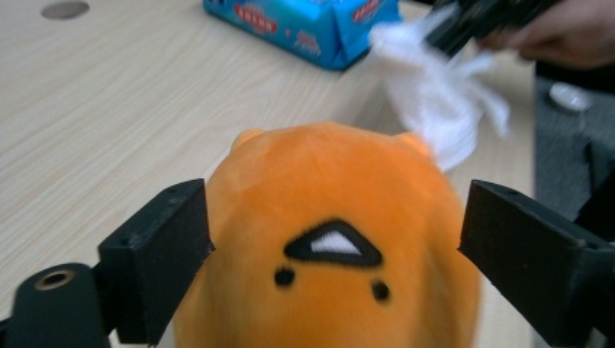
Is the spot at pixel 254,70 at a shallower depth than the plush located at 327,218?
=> No
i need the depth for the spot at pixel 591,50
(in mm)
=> 221 mm
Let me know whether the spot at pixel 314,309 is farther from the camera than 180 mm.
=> No
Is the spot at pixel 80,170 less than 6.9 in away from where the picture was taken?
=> No
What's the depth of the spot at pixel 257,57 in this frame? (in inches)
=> 12.8 in
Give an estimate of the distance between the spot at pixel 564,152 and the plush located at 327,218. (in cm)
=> 135.8 cm
